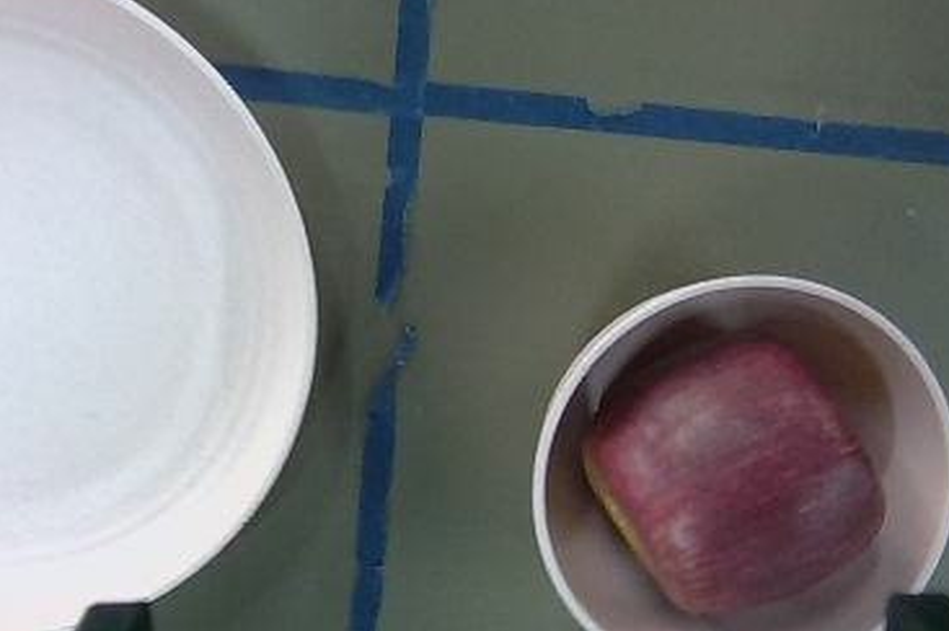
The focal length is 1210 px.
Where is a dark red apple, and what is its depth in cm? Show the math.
Pixel: (730, 471)
Endpoints: (663, 358), (801, 589)
Size in pixels = sqrt((801 - 663)^2 + (589 - 358)^2) = 269 px
Real size ≈ 7.2 cm
Distance = focal length * real size / size in pixels = 1210 * 7.2 / 269 = 32.4 cm
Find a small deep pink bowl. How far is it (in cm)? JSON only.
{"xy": [875, 371], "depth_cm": 34.3}
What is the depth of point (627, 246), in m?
0.375
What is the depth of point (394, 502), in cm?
38.6
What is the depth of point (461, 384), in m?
0.380
